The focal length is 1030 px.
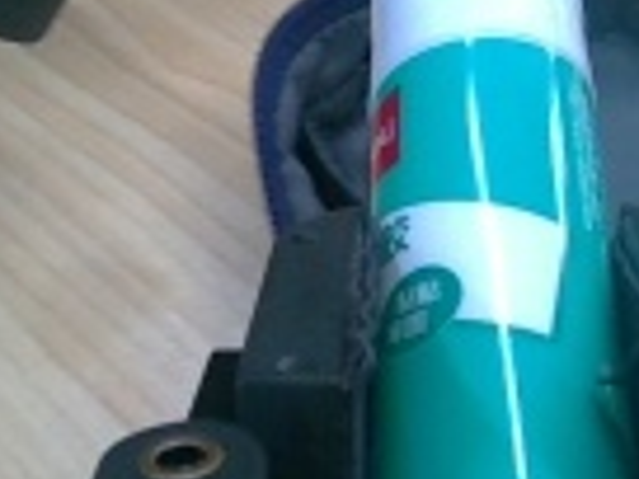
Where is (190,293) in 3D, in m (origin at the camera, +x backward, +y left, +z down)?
(-0.215, 0.026, 0.011)

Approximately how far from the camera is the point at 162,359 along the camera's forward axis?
0.205 metres

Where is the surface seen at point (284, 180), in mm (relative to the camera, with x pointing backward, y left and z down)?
(-185, 6, -11)

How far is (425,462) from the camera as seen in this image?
81 millimetres

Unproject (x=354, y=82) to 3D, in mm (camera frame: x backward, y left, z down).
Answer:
(-226, -8, -35)

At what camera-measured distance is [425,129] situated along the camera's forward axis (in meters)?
0.103

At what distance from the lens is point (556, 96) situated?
10.7 cm

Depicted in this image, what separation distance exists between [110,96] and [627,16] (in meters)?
0.129

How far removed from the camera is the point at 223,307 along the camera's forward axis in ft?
0.696

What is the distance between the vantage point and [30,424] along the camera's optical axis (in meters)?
0.197

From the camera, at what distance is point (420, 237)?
0.308 ft

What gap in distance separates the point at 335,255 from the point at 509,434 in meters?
0.023

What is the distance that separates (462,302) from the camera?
0.088 m

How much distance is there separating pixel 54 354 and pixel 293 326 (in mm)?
137

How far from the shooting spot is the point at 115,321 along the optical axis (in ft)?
0.695

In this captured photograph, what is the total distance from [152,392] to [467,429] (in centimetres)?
12.7

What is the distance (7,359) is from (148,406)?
31mm
